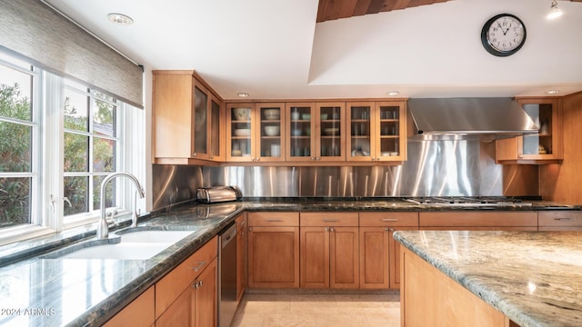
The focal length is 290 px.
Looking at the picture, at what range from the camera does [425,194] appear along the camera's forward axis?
11.5 feet

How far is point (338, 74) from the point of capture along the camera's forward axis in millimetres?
2666

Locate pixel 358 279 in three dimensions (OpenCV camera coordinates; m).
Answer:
(0.66, 1.14, 2.89)

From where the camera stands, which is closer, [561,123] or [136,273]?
[136,273]

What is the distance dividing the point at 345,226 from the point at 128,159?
2002 mm

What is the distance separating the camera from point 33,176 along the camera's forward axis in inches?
59.0

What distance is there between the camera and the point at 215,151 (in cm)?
306

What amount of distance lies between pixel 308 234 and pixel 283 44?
5.89 ft

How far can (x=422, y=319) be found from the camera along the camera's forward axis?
143 centimetres

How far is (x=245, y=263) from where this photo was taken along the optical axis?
288 centimetres

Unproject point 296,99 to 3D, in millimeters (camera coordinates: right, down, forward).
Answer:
(66, -711, 3266)

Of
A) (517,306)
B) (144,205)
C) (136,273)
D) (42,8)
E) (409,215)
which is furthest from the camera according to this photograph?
(409,215)

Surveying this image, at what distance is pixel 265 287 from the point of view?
291 cm

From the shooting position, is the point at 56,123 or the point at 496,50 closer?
the point at 56,123

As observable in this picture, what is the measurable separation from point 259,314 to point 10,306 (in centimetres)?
204

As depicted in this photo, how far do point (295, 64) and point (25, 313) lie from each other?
6.64 ft

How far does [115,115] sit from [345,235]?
2.24m

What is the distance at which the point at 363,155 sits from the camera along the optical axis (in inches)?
128

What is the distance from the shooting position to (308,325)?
93.3 inches

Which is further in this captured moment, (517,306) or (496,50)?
(496,50)

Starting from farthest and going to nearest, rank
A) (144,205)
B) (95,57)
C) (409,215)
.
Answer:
(409,215)
(144,205)
(95,57)

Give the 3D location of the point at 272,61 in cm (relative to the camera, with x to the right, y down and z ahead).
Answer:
(-14, -77, 221)

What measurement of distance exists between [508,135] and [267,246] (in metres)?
2.79
